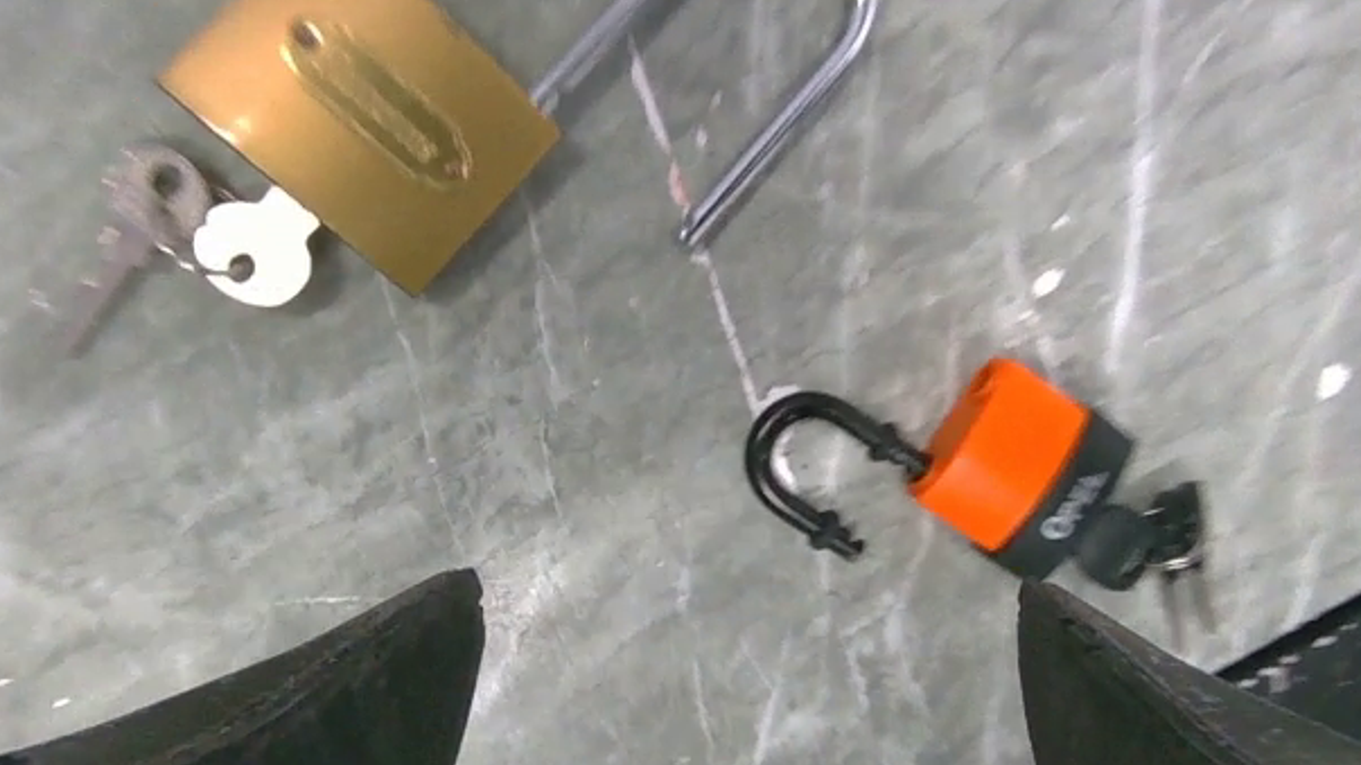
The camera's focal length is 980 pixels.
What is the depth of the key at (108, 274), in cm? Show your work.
Real size ≈ 4.2 cm
Edge pixels: (68, 342), (181, 154)
Apparent size = sqrt((181 - 68)^2 + (342 - 154)^2) = 219 px
Depth = focal length * real size / apparent size = 980 * 4.2 / 219 = 18.8 cm
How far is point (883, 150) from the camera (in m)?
0.231
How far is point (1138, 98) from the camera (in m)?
0.251
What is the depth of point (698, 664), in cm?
24.1
